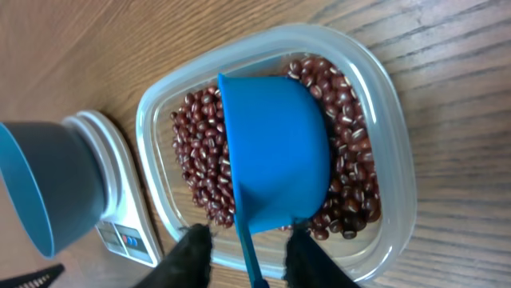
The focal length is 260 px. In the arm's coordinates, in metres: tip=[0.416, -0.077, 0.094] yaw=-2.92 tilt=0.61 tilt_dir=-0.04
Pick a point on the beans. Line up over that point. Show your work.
Beans: pixel (196, 152)
Where the gripper would land: (283, 210)
Gap right in the image ≈ -0.081 m
Gap up in the image ≈ 0.004 m
Image right, in the arm's axes = (cos(yaw), sin(yaw)) = (cos(-2.92), sin(-2.92)) = (-0.976, -0.220)
Image up, in the arm's axes = (-sin(yaw), cos(yaw)) = (0.220, -0.976)
Move = gap right · image right + gap up · image up = -0.081 · (-0.976, -0.220) + 0.004 · (0.220, -0.976) = (0.080, 0.014) m
New position = tip + move = (0.416, -0.077) + (0.080, 0.014) = (0.496, -0.063) m
Distance to move = √(0.080² + 0.014²) = 0.081 m
Already lined up (within 0.02 m)? 0.081 ≥ 0.02, so no
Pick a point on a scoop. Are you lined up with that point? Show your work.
Scoop: pixel (275, 152)
Where the gripper would land: (283, 210)
Gap right in the image ≈ -0.004 m
Gap up in the image ≈ 0.026 m
Image right, in the arm's axes = (cos(yaw), sin(yaw)) = (cos(-2.92), sin(-2.92)) = (-0.976, -0.220)
Image up, in the arm's axes = (-sin(yaw), cos(yaw)) = (0.220, -0.976)
Move = gap right · image right + gap up · image up = -0.004 · (-0.976, -0.220) + 0.026 · (0.220, -0.976) = (0.010, -0.024) m
New position = tip + move = (0.416, -0.077) + (0.010, -0.024) = (0.426, -0.101) m
Distance to move = √(0.010² + (-0.024)²) = 0.026 m
Lined up (within 0.02 m)? 0.026 ≥ 0.02, so no
